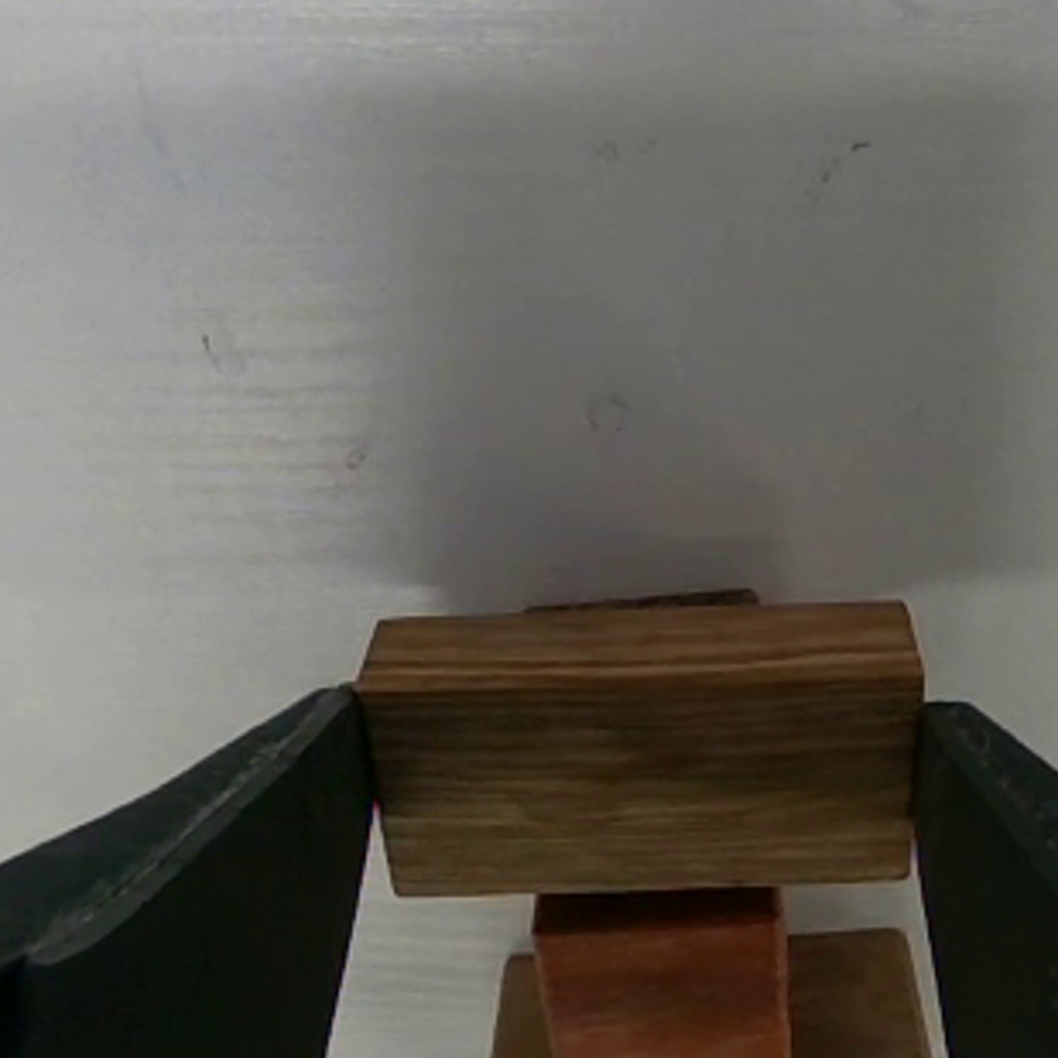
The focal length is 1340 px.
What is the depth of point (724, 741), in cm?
14.1
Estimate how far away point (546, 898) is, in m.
0.16
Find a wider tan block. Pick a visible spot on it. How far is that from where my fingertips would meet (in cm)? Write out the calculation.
Where the fingertips would meet: pixel (646, 726), depth ≈ 14.9 cm
Wider tan block: pixel (566, 748), depth ≈ 14.3 cm
Ahead = object depth − fingertip depth = 14.3 − 14.9 = -0.6 cm
Right of the fingertips ≈ -0.8 cm
Down from the fingertips ≈ 0.2 cm
Distance = √(ahead² + right² + down²) = √((-0.6)² + (-0.8)² + 0.2²) = 1.0 cm
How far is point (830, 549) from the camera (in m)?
0.16
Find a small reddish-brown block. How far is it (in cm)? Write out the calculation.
Position in the image: (659, 980)
Edges: (541, 997), (787, 987)
Size in pixels = √((787 − 541)² + (997 − 987)²) = 246 px
True size ≈ 3.0 cm
Depth = focal length × true size ÷ size in pixels = 1340 × 3.0 ÷ 246 = 16.3 cm
